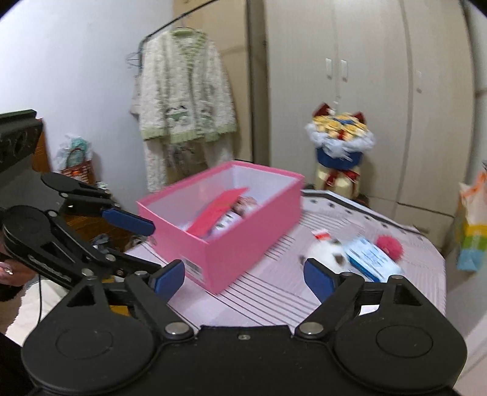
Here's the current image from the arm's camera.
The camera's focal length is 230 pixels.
Question: The fluffy pink pom-pom at 389,245 and the pink box at 215,261: which is further from the camera?
Answer: The fluffy pink pom-pom

Question: Give the 3D distance separating the pink box at 215,261 and the fluffy pink pom-pom at 389,245.
Answer: Approximately 0.33m

Question: The pink box at 215,261: how wide?
Answer: Approximately 0.32m

